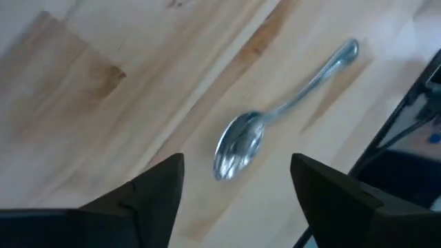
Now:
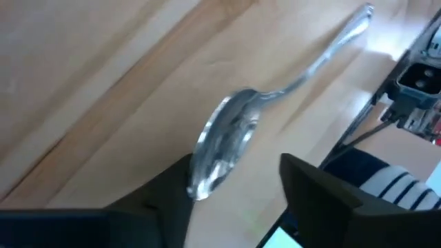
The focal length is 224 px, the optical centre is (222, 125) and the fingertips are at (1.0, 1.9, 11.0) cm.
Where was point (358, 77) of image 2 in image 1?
[371, 83]
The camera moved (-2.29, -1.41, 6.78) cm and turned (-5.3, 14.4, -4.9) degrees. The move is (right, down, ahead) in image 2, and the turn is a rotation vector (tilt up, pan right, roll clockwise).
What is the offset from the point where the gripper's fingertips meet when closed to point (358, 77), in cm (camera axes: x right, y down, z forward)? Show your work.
Match in image 1: (371, 83)
Lens distortion: small
With the camera's turn undone = (371, 83) rotated by (5.3, -14.4, 4.9) degrees = (305, 77)
Disparity in x = 305 - 358 = -53 px
Pixels from centre = 305 - 222 = 83 px
Depth = (focal length * move right - pixels from centre * move ahead) / disparity = (224 * (-2.29) - 83 * 6.78) / (-53) = (-512.96 - 562.74) / (-53) = -1075.7 / (-53) = 20.3 cm
Right of the camera ≈ 12.5 cm
Down from the camera ≈ -4.5 cm
Offset = (right, down, depth) - fingertips = (12.5, -4.5, 20.3) - (1.0, 1.9, 11.0) = (11.5, -6.4, 9.3) cm
Between the fingers? no
